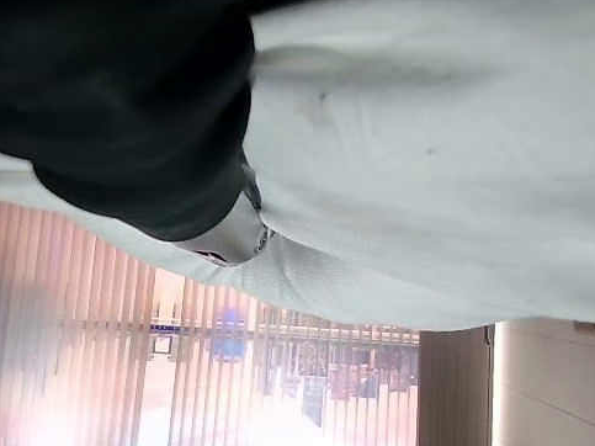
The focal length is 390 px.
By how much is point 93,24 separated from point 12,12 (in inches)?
0.77

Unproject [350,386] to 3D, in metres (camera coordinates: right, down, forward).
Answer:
(0.240, 0.739, 1.701)

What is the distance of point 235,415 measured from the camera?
164.0 cm

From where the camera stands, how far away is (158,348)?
1.737 meters

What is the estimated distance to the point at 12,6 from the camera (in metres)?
0.103

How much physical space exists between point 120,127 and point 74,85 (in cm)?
1.9

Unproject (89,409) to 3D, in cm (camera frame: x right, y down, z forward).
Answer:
(-94.3, 84.4, 163.0)

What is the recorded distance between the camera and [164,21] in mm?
124

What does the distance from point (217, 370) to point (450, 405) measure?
103.2cm

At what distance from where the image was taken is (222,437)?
1.603 metres

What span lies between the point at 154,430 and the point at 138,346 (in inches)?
14.95

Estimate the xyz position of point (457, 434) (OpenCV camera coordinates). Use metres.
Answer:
(0.674, 0.890, 1.593)

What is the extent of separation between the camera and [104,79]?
0.125m

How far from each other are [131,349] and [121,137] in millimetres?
1851

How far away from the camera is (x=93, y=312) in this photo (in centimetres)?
177.9

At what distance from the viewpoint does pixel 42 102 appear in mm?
130

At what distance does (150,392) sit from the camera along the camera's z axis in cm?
166.7
